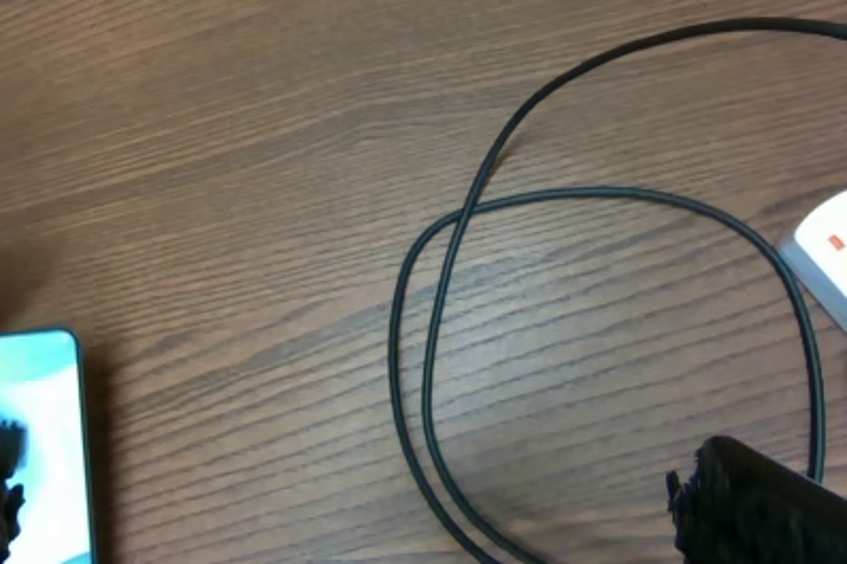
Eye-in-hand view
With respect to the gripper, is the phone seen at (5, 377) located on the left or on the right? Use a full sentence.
To reach the phone seen at (5, 377), the hand has to go left.
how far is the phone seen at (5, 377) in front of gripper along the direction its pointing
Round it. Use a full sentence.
Ignoring sideways offset, the phone seen at (5, 377) is ahead of the fingertips along the gripper's pointing direction by 18 centimetres.
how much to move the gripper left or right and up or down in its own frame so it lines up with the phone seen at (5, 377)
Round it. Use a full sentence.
The in-plane displacement from the gripper axis to the phone seen at (5, 377) amounts to 16 centimetres to the left and 12 centimetres down.
